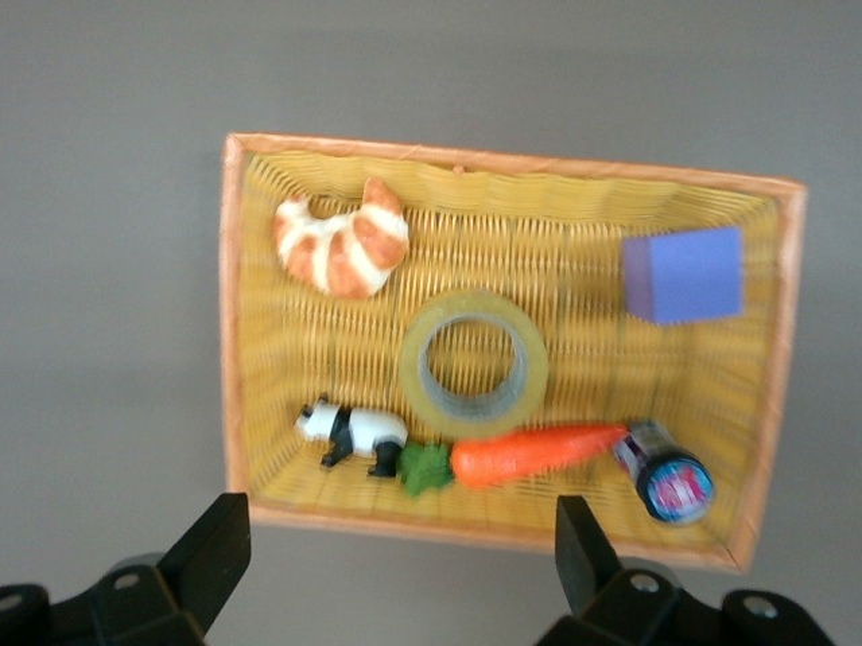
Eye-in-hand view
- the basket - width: 28.4 cm
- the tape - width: 11.0 cm
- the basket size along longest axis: 40.0 cm
